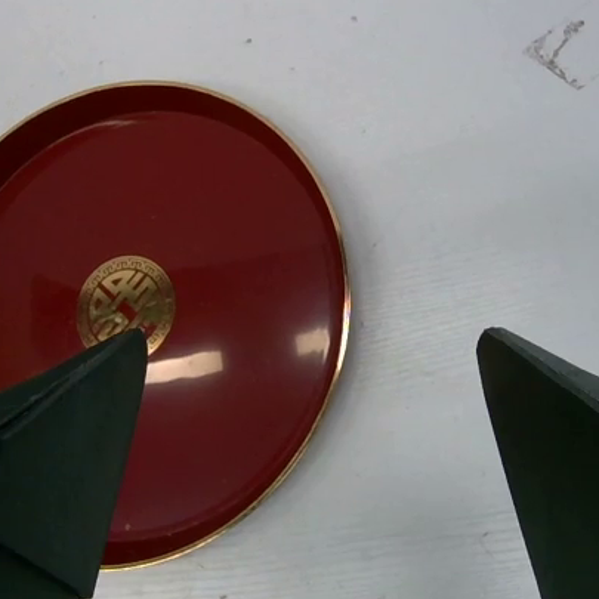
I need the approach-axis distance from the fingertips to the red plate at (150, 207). Roughly 19.7 centimeters.
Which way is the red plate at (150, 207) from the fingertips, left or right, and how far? Left: 11.2 centimeters.
